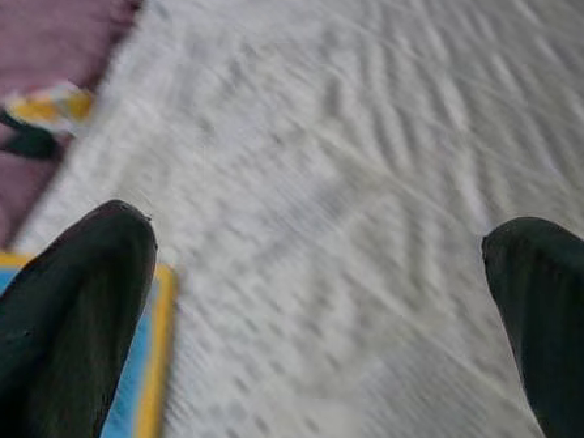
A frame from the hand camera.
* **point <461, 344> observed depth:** 33.0 cm.
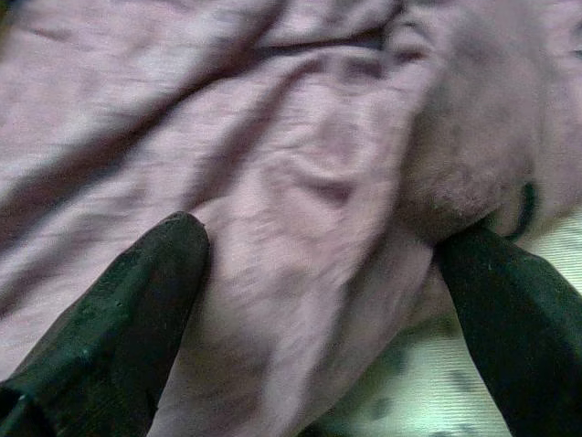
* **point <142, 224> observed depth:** 11.6 cm.
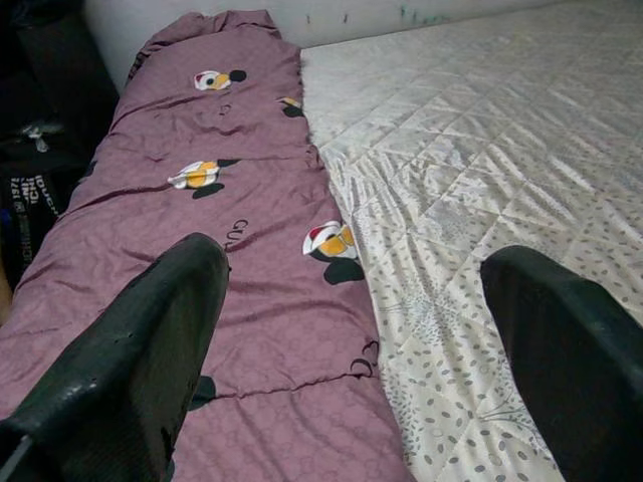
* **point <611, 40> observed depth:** 102.2 cm.
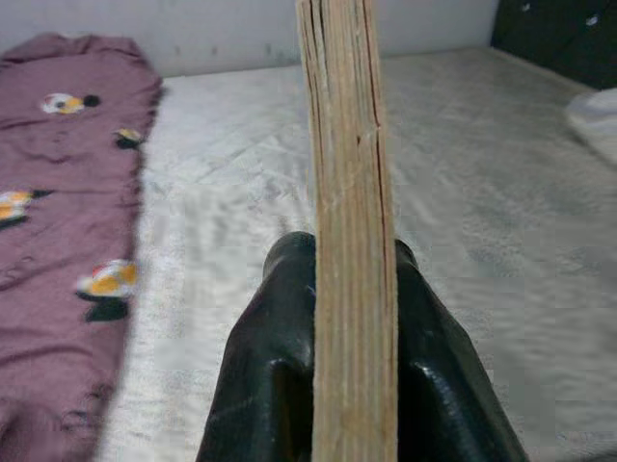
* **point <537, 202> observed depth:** 69.2 cm.
